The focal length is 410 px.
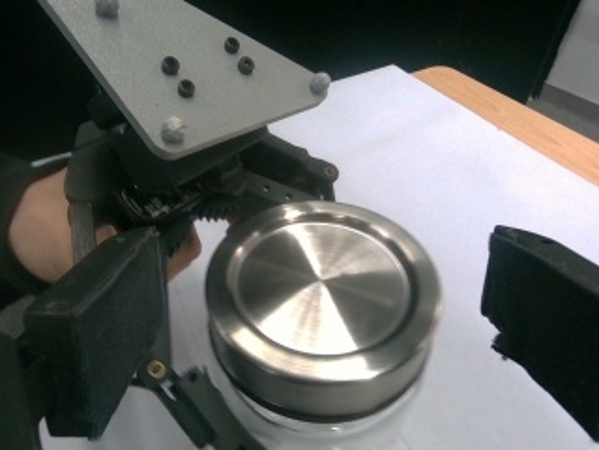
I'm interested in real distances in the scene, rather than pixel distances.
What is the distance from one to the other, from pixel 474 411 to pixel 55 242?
10.05 inches

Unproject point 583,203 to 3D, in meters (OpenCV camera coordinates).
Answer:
(0.263, -0.020, 0.385)

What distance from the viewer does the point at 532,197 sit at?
392 mm

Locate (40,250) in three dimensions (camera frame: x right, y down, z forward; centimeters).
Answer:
(-12.4, 1.2, 18.9)

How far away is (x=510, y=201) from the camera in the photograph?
39.0 centimetres

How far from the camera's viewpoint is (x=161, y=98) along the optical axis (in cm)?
10.1

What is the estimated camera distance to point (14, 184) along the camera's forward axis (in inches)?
7.87

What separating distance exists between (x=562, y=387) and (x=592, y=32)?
1901 millimetres

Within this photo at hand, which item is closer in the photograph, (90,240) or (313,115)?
(90,240)

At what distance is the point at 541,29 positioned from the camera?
4.569 ft

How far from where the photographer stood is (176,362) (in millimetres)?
280

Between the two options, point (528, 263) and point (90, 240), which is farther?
point (90, 240)

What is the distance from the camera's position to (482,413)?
253 millimetres

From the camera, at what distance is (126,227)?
148 mm

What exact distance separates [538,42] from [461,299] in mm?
1487

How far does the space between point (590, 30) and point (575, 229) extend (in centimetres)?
158.5

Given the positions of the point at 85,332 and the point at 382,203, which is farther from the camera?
the point at 382,203
